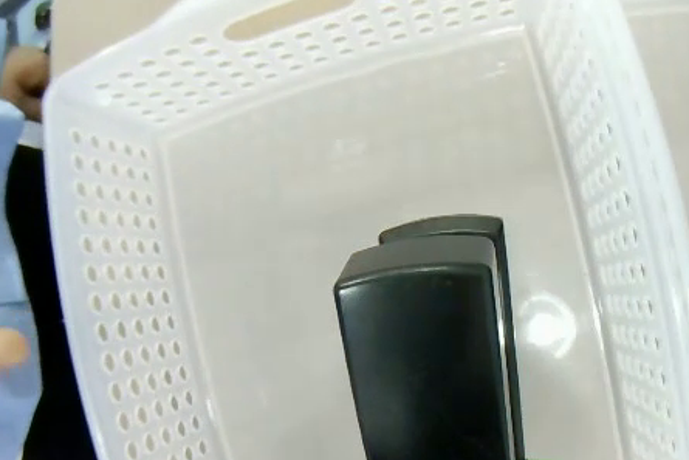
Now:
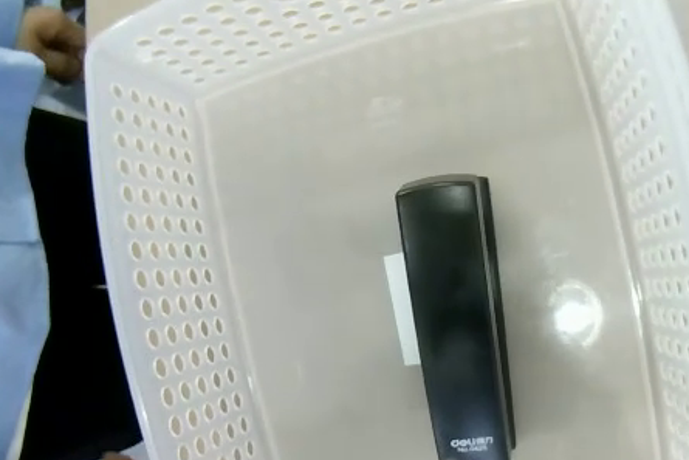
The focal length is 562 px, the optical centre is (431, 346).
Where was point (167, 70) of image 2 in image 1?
[128, 111]
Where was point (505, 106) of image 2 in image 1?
[469, 145]
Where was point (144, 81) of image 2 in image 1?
[104, 123]
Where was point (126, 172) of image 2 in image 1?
[86, 219]
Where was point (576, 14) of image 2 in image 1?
[543, 49]
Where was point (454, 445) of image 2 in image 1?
out of view
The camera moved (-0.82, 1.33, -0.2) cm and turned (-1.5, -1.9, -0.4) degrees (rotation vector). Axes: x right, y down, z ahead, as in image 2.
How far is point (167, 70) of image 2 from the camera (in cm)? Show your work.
Match in image 1: (128, 111)
Lens distortion: too large to triangulate
Estimated depth: about 21.1 cm
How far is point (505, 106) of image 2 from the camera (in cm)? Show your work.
Match in image 1: (469, 145)
Lens distortion: too large to triangulate
Estimated depth: about 23.1 cm
